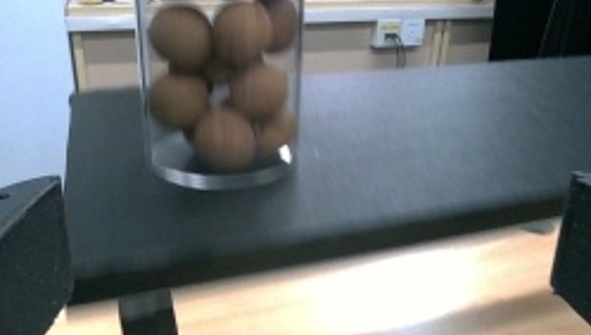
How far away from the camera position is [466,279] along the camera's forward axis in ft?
1.58

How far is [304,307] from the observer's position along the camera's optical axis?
0.43 metres

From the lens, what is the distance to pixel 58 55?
1441 mm

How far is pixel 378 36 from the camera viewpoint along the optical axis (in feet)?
5.83

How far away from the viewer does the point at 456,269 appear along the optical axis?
0.49 m

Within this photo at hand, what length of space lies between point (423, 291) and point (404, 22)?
4.862 feet

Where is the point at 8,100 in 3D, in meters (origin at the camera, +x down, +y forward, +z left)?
(-0.193, 1.428, 0.835)

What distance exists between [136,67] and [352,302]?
51.61 inches

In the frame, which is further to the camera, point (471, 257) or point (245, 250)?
point (471, 257)

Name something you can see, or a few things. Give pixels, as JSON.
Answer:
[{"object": "black bench", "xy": [461, 150]}]

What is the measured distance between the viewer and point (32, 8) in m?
1.37

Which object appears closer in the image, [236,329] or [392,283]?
[236,329]

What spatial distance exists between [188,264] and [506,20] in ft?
5.37

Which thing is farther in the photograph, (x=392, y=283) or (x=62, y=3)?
(x=62, y=3)

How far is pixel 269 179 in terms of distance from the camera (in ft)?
0.64

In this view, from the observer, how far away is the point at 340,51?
1780mm

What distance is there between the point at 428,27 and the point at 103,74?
44.00 inches

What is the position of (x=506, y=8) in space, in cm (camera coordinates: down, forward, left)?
(-47.1, 156.7, -62.0)
